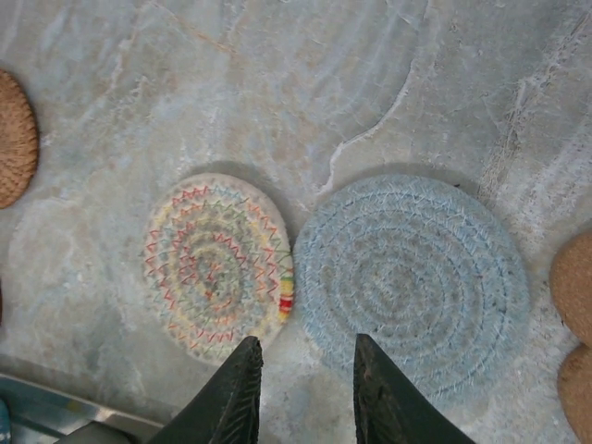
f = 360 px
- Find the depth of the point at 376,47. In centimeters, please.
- 16.6 cm
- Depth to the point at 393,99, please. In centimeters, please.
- 16.4 cm
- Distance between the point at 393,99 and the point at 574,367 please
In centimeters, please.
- 13.2 cm
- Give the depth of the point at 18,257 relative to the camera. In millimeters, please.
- 280 mm
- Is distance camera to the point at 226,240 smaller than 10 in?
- yep
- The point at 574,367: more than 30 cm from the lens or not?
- nope
